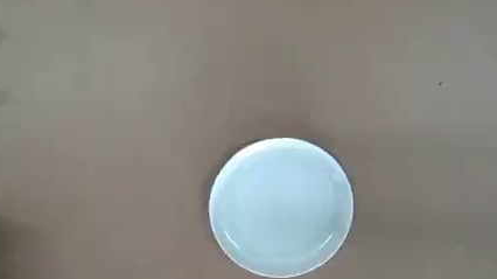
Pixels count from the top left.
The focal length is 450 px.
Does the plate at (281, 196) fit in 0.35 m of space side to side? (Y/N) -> Y
